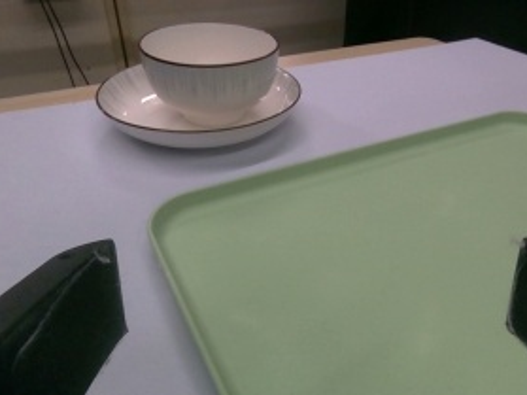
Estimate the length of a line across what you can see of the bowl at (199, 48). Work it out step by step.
True size: about 9.9 cm
Edge pixels: (148, 74), (274, 74)
Apparent size = 274 - 148 = 126 px
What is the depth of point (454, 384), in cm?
18.1
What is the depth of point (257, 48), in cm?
36.4
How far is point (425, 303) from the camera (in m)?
0.217
